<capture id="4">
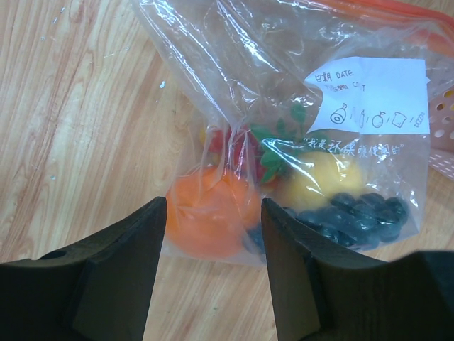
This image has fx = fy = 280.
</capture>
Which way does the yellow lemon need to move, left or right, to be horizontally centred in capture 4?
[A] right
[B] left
B

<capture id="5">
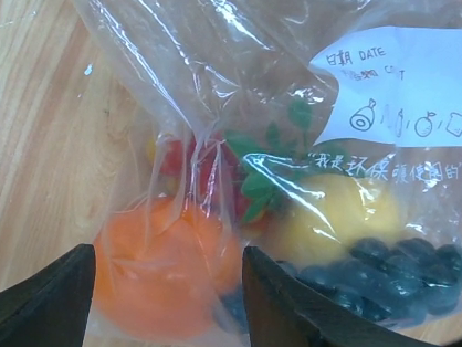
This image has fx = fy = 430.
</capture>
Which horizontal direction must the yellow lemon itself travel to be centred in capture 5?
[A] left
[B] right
A

